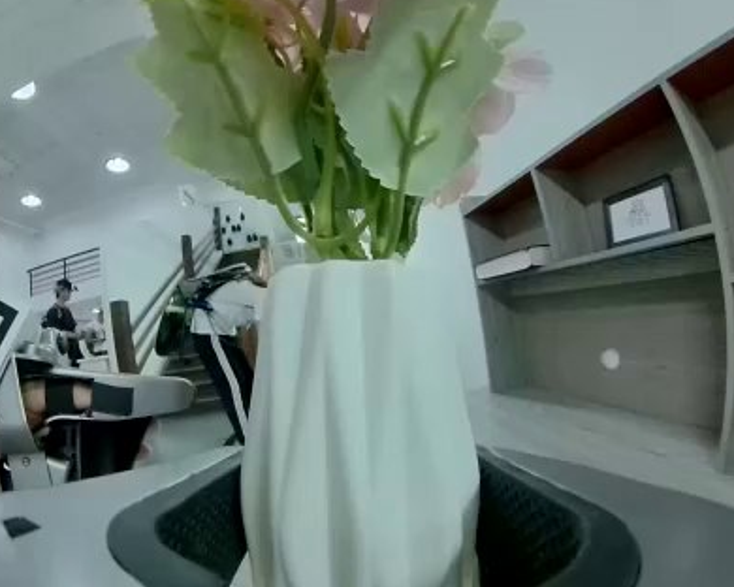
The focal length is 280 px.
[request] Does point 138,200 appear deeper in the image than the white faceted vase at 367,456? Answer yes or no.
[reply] Yes
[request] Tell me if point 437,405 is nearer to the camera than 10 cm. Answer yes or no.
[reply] Yes
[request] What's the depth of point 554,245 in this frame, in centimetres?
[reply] About 52.3 cm
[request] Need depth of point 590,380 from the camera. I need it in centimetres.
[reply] About 57.6 cm
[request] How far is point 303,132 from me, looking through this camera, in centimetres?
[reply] About 7.4 cm
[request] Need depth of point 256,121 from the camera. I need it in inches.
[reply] About 2.6 in
